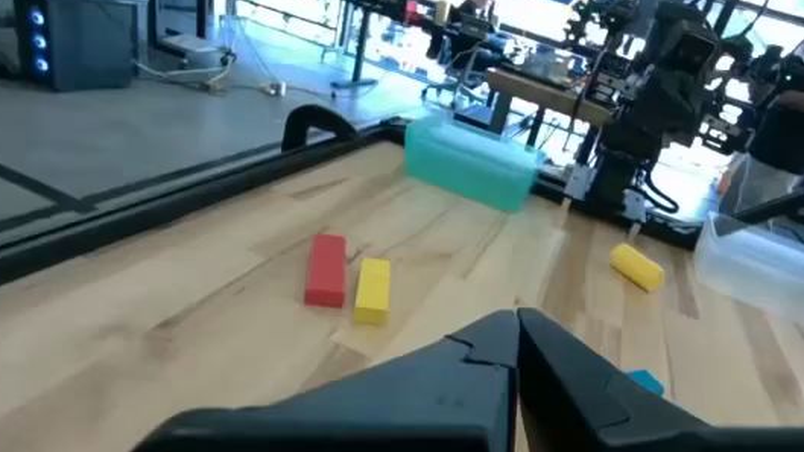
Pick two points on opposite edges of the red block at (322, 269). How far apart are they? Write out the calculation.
Physical size ≈ 2.9 cm
Opposite edges: (308, 268), (345, 272)
Size in pixels = sqrt((345 - 308)^2 + (272 - 268)^2) = 37 px
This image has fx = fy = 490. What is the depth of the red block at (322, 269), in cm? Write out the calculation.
Depth = focal length * physical size / size in pixels = 490 * 2.9 / 37 = 38.4 cm
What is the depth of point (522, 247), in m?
0.576
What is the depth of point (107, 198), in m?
1.926
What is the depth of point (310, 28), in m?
4.338
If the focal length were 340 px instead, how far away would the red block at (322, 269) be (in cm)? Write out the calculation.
Depth = focal length * physical size / size in pixels = 340 * 2.9 / 37 = 26.6 cm
